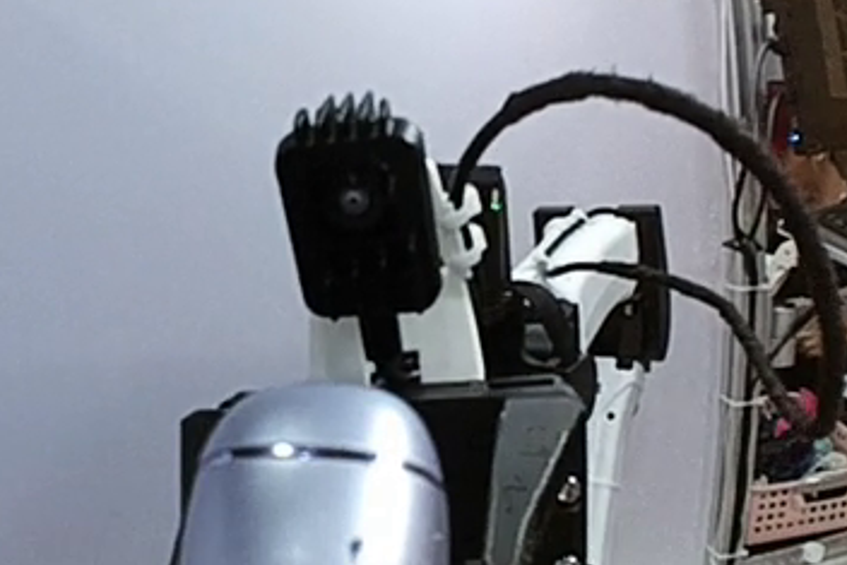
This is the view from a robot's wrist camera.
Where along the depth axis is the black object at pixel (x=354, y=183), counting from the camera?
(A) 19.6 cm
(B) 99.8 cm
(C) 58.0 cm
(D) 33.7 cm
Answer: (A) 19.6 cm
